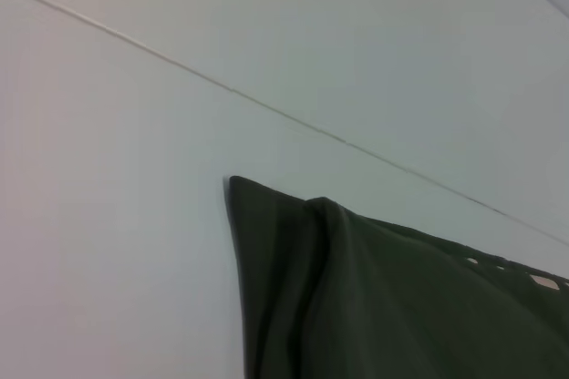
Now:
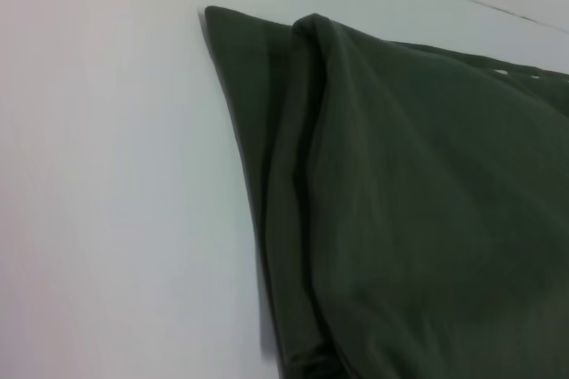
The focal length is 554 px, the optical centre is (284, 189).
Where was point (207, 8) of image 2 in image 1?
[232, 177]
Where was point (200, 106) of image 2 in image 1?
[214, 262]
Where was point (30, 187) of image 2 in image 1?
[58, 325]
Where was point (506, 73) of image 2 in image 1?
[476, 262]
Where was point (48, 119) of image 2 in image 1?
[84, 262]
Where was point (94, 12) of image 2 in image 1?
[138, 169]
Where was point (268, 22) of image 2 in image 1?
[280, 193]
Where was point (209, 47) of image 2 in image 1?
[228, 210]
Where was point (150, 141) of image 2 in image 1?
[167, 291]
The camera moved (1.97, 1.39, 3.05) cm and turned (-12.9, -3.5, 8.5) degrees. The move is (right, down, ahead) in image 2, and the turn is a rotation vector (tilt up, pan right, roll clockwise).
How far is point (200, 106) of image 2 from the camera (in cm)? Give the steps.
In image 1: (214, 262)
Lens distortion: small
Corrected for the turn = (214, 262) rotated by (12.9, 3.5, -8.5) degrees = (251, 144)
Shift in x = 251 − 200 = 51 px
Pixels from centre = 251 − 284 = -33 px
Depth = (focal length × move right − pixels from centre × move ahead) / shift = (554 × 1.97 − (-33) × 3.05) / 51 = (1091.38 − (-100.65)) / 51 = 1192.03 / 51 = 23.4 cm
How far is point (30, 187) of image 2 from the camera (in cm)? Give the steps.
In image 1: (58, 325)
Lens distortion: small
Corrected for the turn = (58, 325) rotated by (12.9, 3.5, -8.5) degrees = (116, 224)
Shift in x = 116 − 30 = 86 px
Pixels from centre = 116 − 284 = -168 px
Depth = (focal length × move right − pixels from centre × move ahead) / shift = (554 × 1.97 − (-168) × 3.05) / 86 = (1091.38 − (-512.4)) / 86 = 1603.78 / 86 = 18.6 cm
